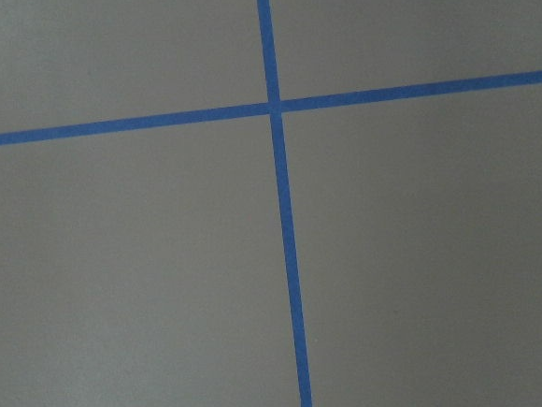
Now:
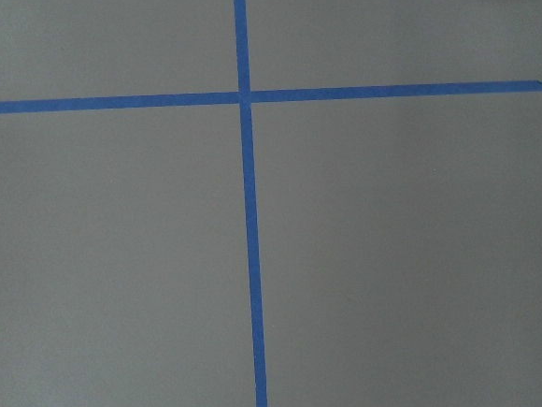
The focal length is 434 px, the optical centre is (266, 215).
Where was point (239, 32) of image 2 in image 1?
[265, 39]
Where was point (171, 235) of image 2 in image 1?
[207, 252]
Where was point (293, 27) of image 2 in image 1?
[322, 29]
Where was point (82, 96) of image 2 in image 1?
[112, 119]
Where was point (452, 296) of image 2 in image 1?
[507, 304]
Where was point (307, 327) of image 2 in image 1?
[352, 340]
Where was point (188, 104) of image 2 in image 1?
[217, 118]
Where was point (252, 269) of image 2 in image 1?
[292, 284]
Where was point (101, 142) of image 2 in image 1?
[133, 163]
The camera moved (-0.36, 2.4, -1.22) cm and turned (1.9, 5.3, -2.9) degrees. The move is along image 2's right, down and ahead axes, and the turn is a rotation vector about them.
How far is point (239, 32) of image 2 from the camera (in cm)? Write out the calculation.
Match in image 1: (265, 39)
Lens distortion: small
Without the rotation = (265, 39) rotated by (-1.9, -5.3, 2.9) degrees = (234, 54)
Parallax in y = 54 - 32 = 22 px
Pixels from centre = 54 - 215 = -161 px
Depth = (focal length × move down - pixels from centre × move ahead) / parallax = (434 × 2.4 - (-161) × (-1.22)) / 22 = (1041.6 - 196.42) / 22 = 845.18 / 22 = 38.4 cm
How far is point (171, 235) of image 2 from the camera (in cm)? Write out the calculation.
Match in image 1: (207, 252)
Lens distortion: small
Without the rotation = (207, 252) rotated by (-1.9, -5.3, 2.9) degrees = (163, 263)
Parallax in y = 263 - 235 = 28 px
Pixels from centre = 263 - 215 = 48 px
Depth = (focal length × move down - pixels from centre × move ahead) / parallax = (434 × 2.4 - 48 × (-1.22)) / 28 = (1041.6 - (-58.56)) / 28 = 1100.16 / 28 = 39.3 cm
